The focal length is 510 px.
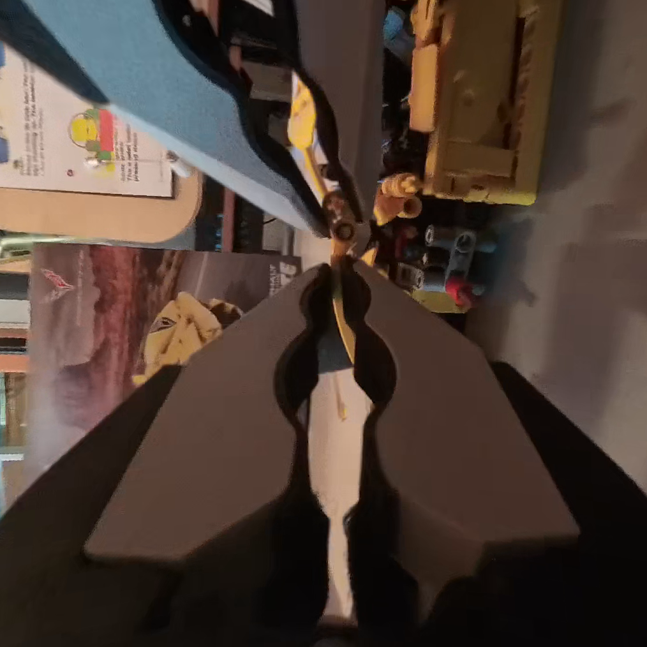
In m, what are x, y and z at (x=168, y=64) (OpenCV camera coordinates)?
(-0.031, -0.052, 0.103)

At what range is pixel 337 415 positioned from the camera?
0.386 m

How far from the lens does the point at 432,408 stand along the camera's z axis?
0.085m

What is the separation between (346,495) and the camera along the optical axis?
1.178 ft

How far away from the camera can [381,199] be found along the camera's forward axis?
0.169 m

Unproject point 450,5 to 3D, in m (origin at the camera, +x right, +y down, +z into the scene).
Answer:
(0.037, -0.091, 0.144)

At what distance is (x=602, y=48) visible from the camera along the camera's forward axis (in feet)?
0.436

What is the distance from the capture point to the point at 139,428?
0.083 meters

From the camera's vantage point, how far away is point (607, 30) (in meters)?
0.131

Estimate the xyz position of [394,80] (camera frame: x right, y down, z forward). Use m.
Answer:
(0.025, -0.083, 0.173)

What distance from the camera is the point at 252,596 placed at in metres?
0.076

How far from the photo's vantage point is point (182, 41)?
102mm
